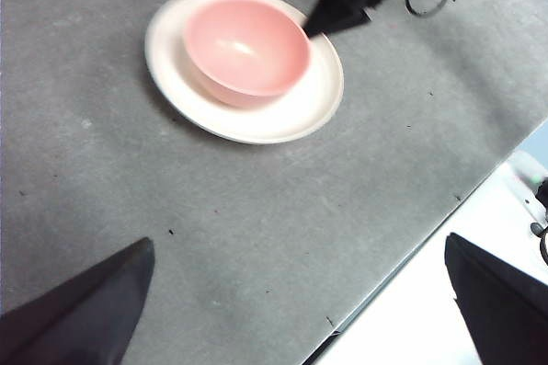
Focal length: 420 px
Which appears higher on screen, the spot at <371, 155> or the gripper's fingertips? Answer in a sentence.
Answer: The spot at <371, 155> is higher in the photo.
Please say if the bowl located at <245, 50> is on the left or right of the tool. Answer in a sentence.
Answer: To grasp the bowl located at <245, 50>, the jaws have to slide left.
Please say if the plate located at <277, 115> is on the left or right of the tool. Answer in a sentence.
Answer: To grasp the plate located at <277, 115>, the jaws have to slide left.
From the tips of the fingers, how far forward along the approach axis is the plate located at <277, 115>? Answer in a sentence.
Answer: Along where the gripper points, the separation between its tips and the plate located at <277, 115> is 0.34m.
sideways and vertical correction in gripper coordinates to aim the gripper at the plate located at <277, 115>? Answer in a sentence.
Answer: To center the plate located at <277, 115> on the tool axis, the gripper moves 0.03m to the left and 0.06m down.
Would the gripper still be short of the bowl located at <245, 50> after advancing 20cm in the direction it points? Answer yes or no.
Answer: Yes
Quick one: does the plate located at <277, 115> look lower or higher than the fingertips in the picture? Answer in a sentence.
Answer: In the picture, the plate located at <277, 115> appears higher than the fingertips.
